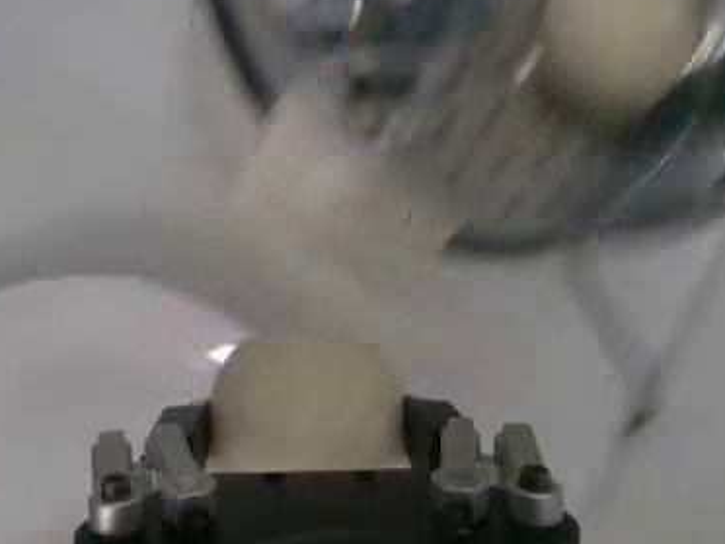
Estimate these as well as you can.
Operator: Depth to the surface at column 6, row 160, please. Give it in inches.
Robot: Somewhere near 15.2 in.
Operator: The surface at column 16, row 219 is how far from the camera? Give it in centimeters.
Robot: Depth: 38.8 cm.
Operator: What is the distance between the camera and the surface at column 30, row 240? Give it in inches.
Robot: 15.4 in or so.
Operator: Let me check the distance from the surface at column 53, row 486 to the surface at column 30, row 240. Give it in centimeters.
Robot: Close to 15.7 cm.
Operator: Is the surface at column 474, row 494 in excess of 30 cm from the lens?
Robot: No
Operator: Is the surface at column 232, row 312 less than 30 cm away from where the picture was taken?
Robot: No
